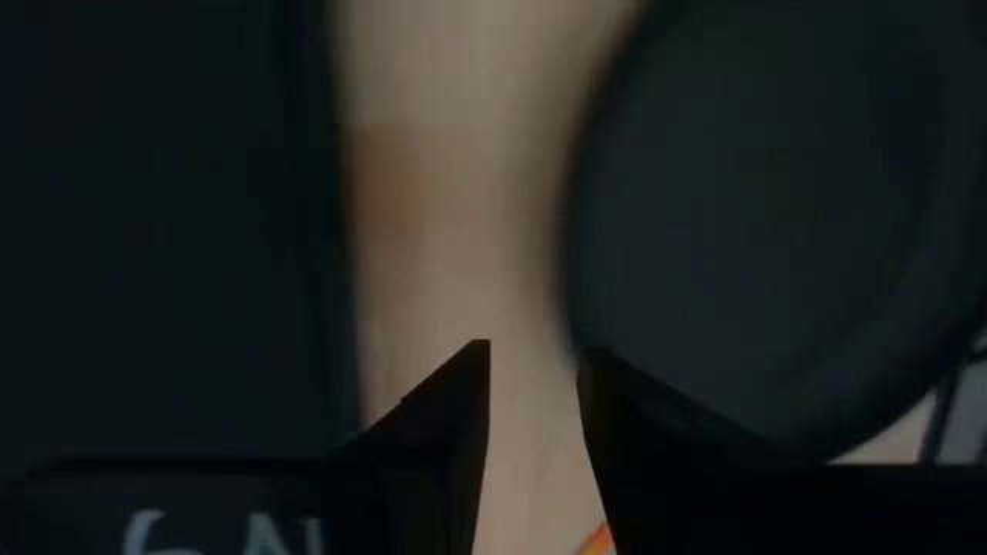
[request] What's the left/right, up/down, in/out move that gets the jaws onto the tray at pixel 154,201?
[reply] 11.4 cm to the left, then 2.7 cm up, then 5.2 cm forward
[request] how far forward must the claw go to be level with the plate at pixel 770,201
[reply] Approximately 11.8 cm
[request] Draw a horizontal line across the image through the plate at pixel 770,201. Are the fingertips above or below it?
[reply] Below
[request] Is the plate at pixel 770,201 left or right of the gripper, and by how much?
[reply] 10.8 cm to the right
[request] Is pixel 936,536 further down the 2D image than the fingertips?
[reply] Yes
